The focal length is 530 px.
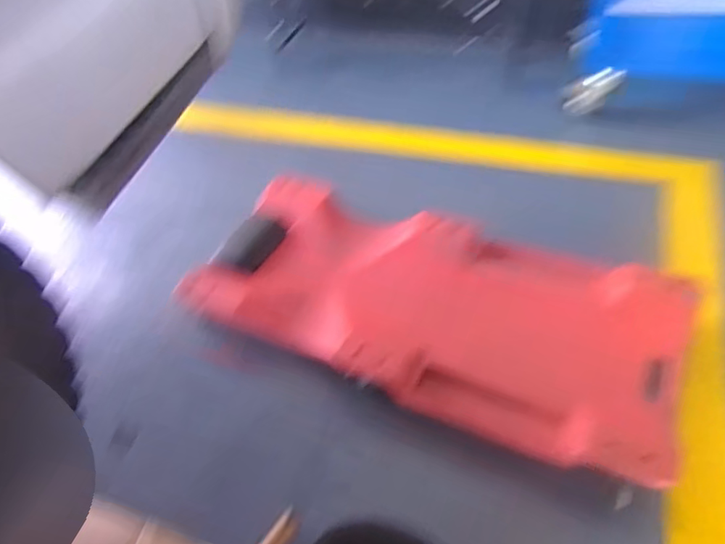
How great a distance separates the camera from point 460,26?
205.9 centimetres

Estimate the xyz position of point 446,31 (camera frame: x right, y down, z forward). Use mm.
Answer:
(312, -913, 2064)

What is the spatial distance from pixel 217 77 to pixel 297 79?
354mm

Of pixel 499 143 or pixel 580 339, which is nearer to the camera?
pixel 580 339

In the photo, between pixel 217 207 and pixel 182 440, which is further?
pixel 217 207

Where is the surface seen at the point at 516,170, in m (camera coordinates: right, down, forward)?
(0.482, -0.320, 1.745)

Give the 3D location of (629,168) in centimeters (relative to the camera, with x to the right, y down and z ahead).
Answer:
(76.3, -29.8, 161.9)

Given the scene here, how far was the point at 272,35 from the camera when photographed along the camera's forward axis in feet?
6.78

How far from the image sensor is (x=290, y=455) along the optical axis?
1.03 meters

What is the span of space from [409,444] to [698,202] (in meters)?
0.99

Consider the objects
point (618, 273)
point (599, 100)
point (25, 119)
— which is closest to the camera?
point (25, 119)

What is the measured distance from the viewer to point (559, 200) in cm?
161.8

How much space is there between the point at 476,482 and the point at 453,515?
2.63 inches

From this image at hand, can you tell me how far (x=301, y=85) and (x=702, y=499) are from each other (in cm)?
190.8

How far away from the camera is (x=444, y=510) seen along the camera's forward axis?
92.1cm

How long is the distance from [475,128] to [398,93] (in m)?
0.37

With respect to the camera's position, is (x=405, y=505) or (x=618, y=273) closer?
(x=405, y=505)

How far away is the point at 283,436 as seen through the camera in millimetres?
1066

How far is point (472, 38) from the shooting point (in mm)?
2038

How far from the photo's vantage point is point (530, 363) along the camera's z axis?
3.392 ft

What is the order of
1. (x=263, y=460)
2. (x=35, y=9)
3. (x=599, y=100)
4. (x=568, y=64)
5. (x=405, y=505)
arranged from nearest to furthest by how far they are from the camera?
(x=35, y=9), (x=405, y=505), (x=263, y=460), (x=599, y=100), (x=568, y=64)

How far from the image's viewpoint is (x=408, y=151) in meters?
1.81

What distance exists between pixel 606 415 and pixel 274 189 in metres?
0.92
